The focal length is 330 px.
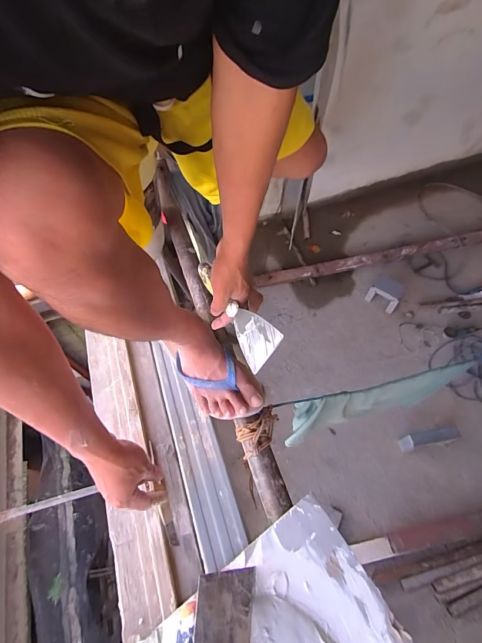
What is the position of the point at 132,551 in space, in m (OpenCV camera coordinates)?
(-0.179, 0.379, 0.543)

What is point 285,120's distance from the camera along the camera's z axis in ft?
1.19

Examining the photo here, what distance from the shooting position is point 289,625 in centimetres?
45.1

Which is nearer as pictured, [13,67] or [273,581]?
[13,67]

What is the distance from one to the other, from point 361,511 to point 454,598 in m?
0.60

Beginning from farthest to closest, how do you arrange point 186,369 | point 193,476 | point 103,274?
point 186,369, point 193,476, point 103,274

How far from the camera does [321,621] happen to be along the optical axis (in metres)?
0.46

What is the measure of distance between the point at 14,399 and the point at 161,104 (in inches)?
15.22

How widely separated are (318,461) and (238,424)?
1853 millimetres

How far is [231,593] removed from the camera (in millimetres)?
437

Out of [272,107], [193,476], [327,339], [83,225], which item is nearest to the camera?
[83,225]

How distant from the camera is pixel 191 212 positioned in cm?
111.4

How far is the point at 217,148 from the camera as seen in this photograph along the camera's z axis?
0.40 meters

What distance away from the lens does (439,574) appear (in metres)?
1.91

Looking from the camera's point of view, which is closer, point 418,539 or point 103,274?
point 103,274

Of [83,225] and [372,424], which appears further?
[372,424]

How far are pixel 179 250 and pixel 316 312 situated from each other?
2.12 meters

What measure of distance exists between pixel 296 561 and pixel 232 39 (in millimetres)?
651

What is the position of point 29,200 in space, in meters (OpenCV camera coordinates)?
(-0.146, -0.084, 0.228)

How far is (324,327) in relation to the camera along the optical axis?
8.709ft

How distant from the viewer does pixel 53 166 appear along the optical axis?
0.24 metres

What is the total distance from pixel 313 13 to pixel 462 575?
2.66 m

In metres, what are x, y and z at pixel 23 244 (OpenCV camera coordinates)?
(-0.155, -0.055, 0.235)
